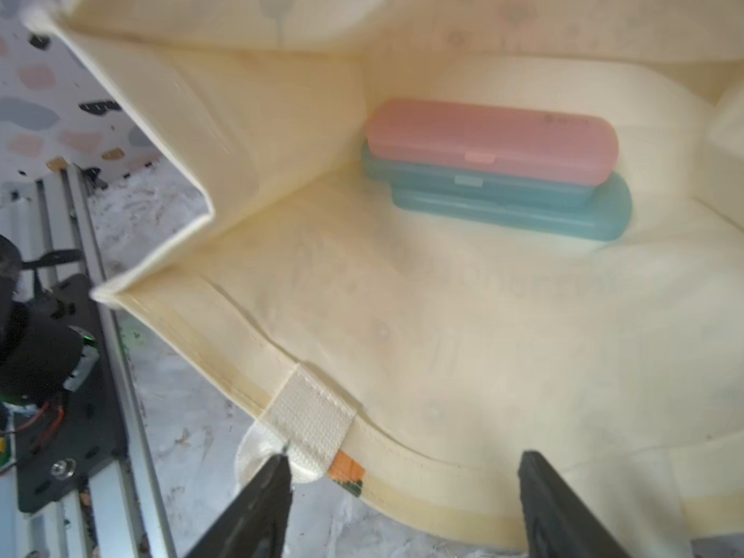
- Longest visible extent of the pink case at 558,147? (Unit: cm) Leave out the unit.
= 20.2
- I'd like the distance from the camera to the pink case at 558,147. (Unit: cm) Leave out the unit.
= 27.8
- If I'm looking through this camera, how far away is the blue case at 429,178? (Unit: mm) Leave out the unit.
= 316
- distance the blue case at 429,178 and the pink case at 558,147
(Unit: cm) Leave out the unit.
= 10.5
